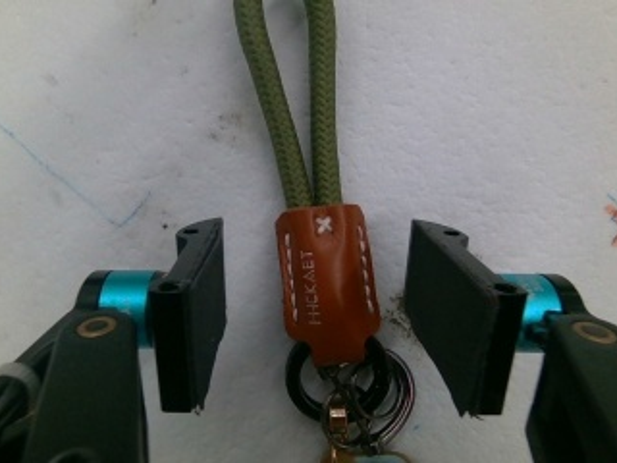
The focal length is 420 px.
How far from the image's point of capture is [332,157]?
0.107 meters

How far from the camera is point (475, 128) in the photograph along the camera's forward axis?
0.381 feet

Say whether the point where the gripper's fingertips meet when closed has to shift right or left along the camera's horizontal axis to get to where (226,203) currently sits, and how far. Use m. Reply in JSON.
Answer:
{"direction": "left", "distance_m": 0.023}

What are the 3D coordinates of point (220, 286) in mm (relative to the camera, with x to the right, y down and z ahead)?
(-19, 12, 90)

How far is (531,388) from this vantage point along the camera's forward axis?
11.1cm

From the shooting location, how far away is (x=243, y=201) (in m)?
0.114

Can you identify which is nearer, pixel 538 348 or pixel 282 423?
pixel 538 348

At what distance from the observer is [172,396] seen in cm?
7.0

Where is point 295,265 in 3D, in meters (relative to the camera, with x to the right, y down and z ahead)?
(-0.003, 0.008, 0.102)

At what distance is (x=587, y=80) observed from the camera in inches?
4.61

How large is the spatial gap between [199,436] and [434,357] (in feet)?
0.230

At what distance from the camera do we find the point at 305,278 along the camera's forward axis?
0.101 metres

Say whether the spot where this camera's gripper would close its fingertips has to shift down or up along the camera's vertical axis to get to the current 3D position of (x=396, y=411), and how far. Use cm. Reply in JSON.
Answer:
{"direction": "down", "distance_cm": 4.1}

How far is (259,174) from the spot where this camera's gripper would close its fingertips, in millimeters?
27

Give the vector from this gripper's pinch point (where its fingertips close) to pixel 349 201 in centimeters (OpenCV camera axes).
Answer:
(1.0, -1.6, 0.1)

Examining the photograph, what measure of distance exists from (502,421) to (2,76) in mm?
169

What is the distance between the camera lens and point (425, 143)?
0.380ft

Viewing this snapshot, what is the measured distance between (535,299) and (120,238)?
100mm

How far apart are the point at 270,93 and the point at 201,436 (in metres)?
0.095

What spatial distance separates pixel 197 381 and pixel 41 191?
7.8 cm

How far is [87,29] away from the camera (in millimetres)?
112

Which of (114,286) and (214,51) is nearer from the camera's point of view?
(114,286)

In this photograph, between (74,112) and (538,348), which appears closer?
(538,348)

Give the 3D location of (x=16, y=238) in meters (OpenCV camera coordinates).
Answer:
(-0.083, 0.002, 0.112)

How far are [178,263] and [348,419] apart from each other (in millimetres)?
67
